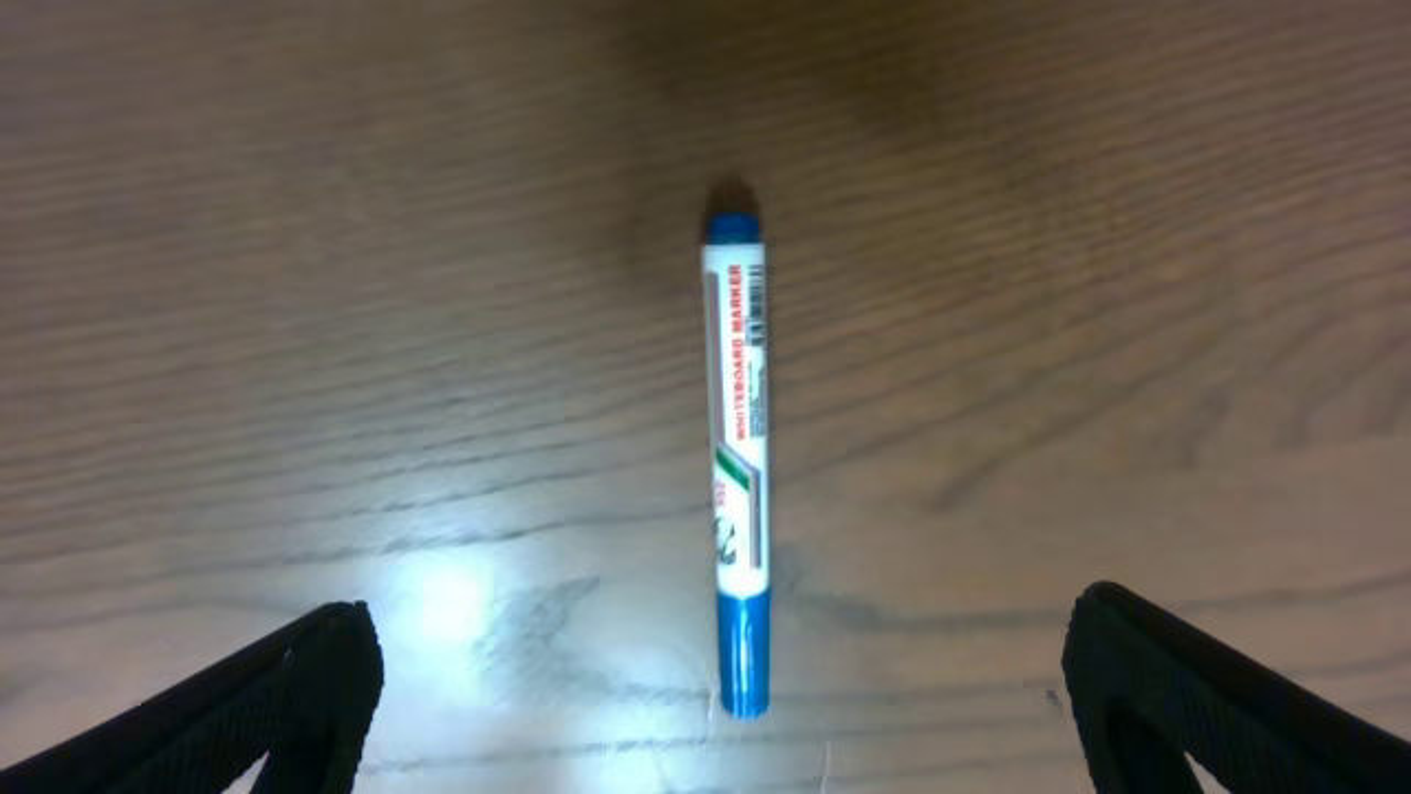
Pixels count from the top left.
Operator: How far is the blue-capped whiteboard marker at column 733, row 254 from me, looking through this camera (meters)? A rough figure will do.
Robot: Around 0.18 meters.
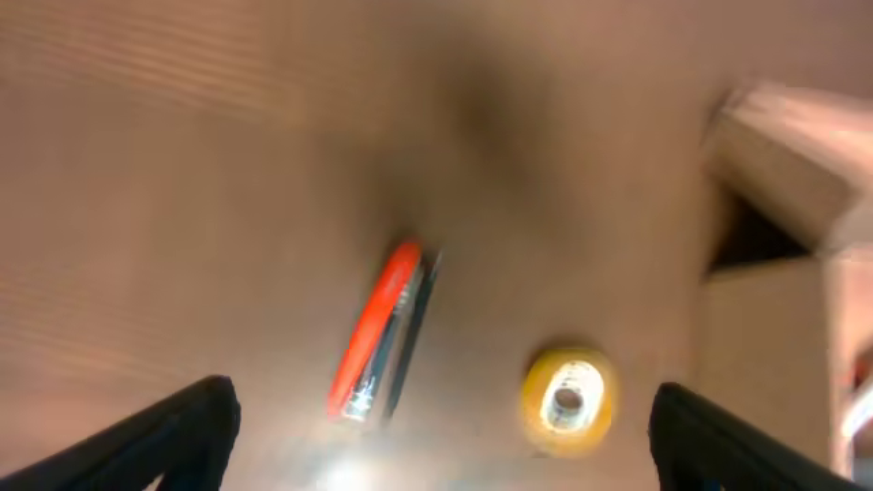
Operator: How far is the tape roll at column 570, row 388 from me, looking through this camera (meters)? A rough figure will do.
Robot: Around 0.29 meters.
